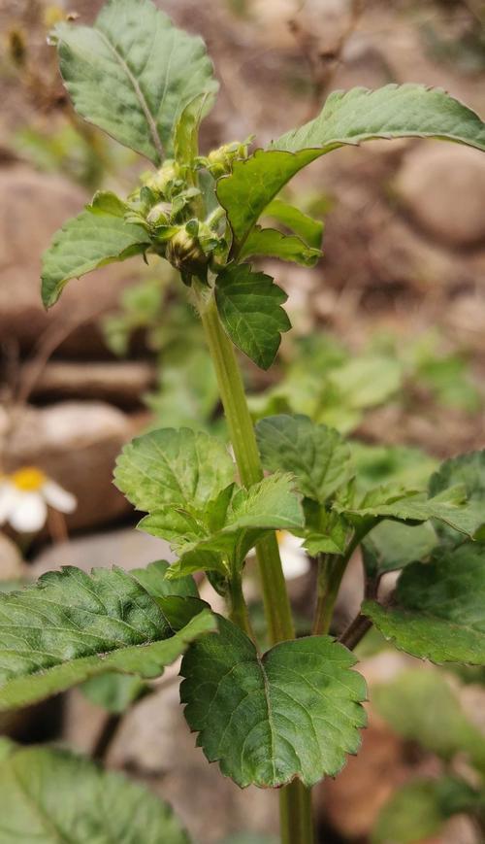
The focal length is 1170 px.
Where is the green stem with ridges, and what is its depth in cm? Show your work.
Position in the image: (265, 547)
Edges: (210, 290), (307, 842)
Size in the image = √((307 − 210)² + (842 − 290)²) = 560 px
True size ≈ 10.9 cm
Depth = focal length × true size ÷ size in the image = 1170 × 10.9 ÷ 560 = 22.8 cm
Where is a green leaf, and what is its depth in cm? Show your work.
Position in the image: (274, 707)
Edges: (182, 684), (363, 725)
Size in the image = √((363 − 182)² + (725 − 684)²) = 186 px
True size ≈ 3.3 cm
Depth = focal length × true size ÷ size in the image = 1170 × 3.3 ÷ 186 = 20.8 cm
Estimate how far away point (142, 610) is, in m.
0.212
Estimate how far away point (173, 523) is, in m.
0.220
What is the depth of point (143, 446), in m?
0.238
